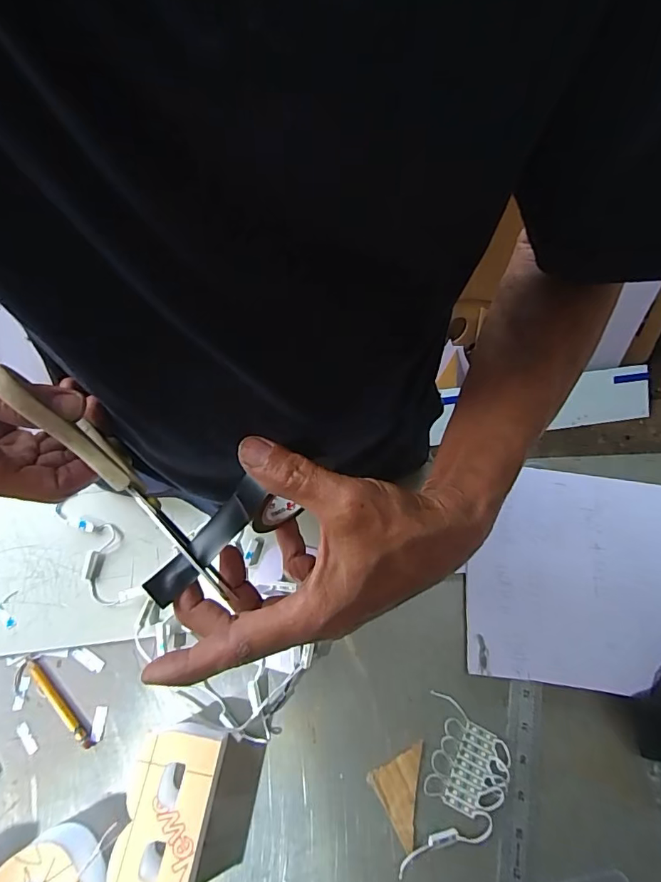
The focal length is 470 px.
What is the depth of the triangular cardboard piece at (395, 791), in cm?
38.6
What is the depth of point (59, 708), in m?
0.392
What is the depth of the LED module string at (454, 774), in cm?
38.6
